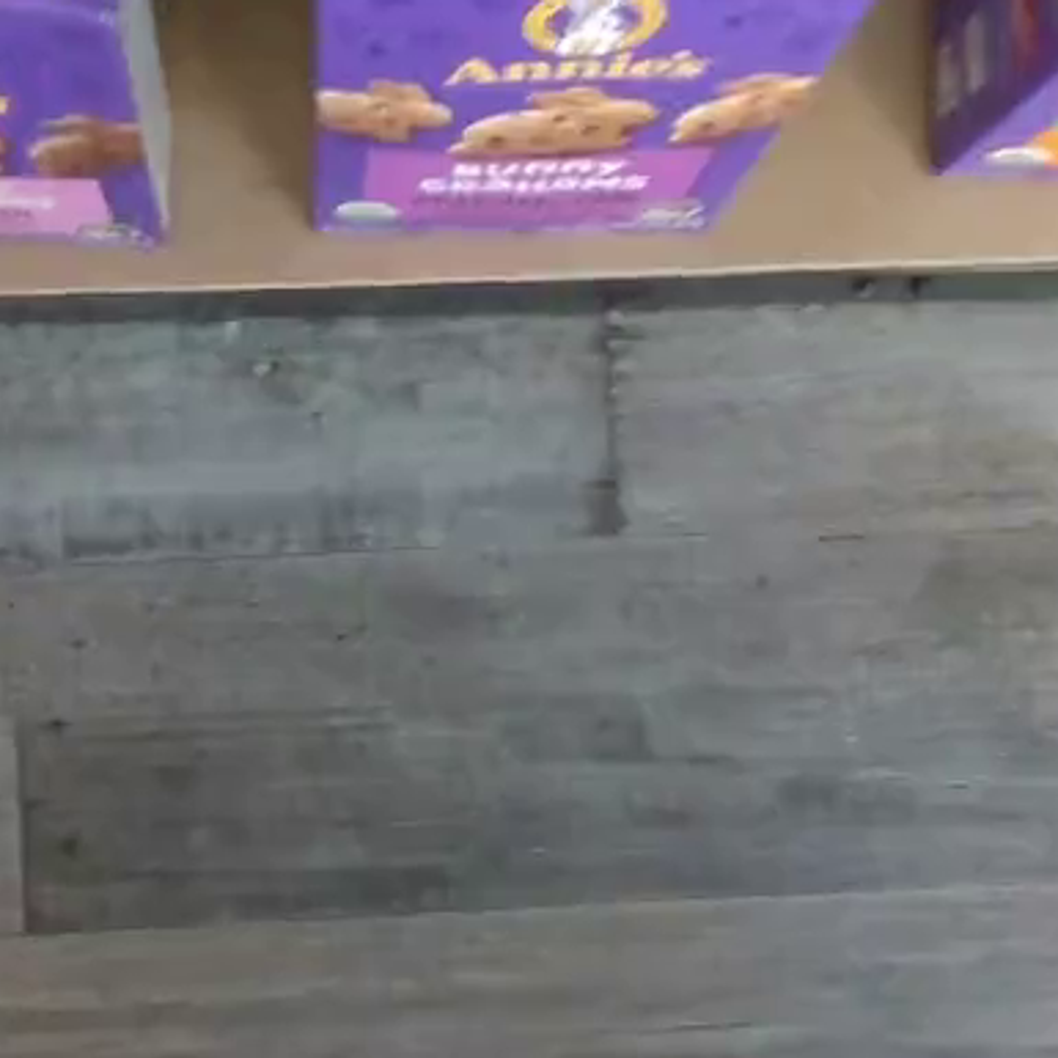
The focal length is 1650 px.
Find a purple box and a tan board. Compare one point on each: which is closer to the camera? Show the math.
Purple box: pixel (625, 116), depth ≈ 47.2 cm
Tan board: pixel (845, 193), depth ≈ 58.6 cm
Depths: 47.2 < 58.6
Closer: purple box
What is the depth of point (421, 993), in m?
0.64
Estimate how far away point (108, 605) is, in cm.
64.5
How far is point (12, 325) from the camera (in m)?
0.65
